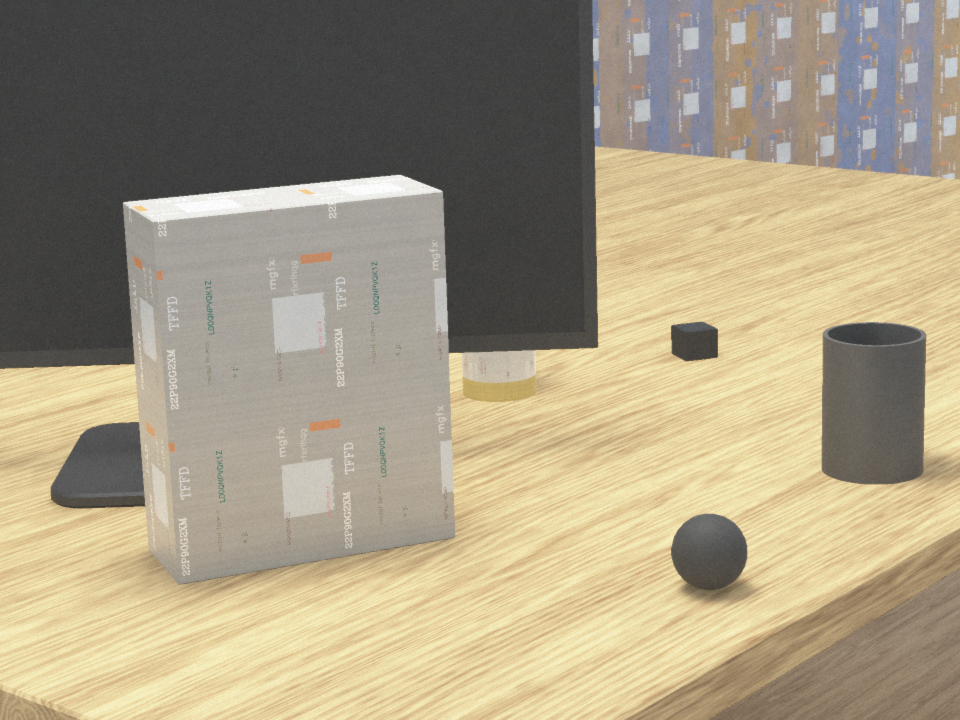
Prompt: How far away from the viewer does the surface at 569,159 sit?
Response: 1.39 m

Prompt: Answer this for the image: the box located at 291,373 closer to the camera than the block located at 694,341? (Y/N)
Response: Y

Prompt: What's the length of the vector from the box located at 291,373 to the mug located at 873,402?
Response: 0.38 m

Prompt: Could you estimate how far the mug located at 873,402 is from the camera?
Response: 1.34 m

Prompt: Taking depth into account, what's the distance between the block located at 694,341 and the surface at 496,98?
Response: 0.37 m

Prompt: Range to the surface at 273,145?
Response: 1.38 m

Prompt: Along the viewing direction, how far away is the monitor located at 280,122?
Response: 1.38 m

